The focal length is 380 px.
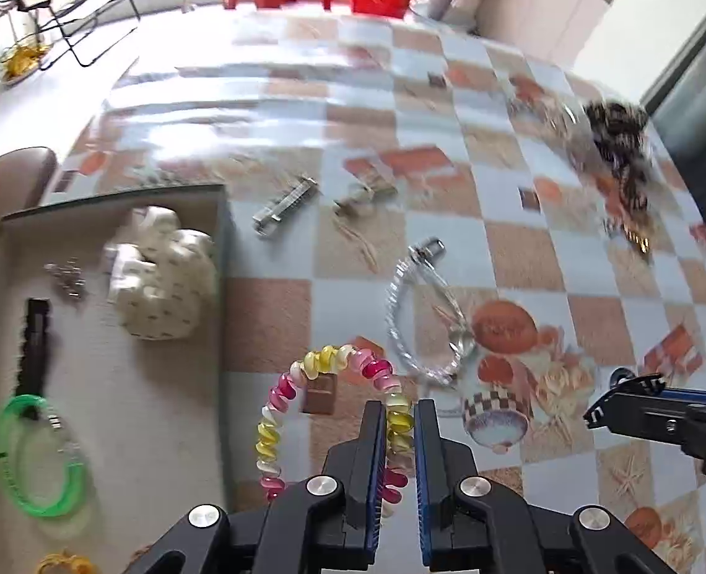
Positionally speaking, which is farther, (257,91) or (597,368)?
(257,91)

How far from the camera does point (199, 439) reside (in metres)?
0.20

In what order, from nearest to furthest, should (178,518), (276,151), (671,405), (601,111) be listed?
(671,405) → (178,518) → (276,151) → (601,111)

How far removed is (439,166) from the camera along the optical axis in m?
0.32

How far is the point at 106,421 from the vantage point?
7.45 inches

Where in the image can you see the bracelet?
(329, 417)

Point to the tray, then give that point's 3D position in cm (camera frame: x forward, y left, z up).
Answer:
(150, 422), at (19.5, 12.3, -7.7)

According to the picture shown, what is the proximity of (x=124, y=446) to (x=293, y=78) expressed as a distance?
14.13 inches

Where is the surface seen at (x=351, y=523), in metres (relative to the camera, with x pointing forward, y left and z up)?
(0.068, 0.002, -0.049)

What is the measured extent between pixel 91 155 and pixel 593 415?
0.44m

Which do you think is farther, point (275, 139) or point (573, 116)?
point (573, 116)

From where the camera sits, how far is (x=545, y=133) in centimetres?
37.4

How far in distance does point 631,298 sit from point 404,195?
0.755 ft

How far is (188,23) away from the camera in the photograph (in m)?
0.40

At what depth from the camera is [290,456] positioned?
202 millimetres

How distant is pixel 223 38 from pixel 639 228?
21.14 inches

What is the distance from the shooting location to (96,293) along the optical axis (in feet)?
0.74

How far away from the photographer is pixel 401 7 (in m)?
1.38

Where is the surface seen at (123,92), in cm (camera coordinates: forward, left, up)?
(32.9, 26.1, 21.7)
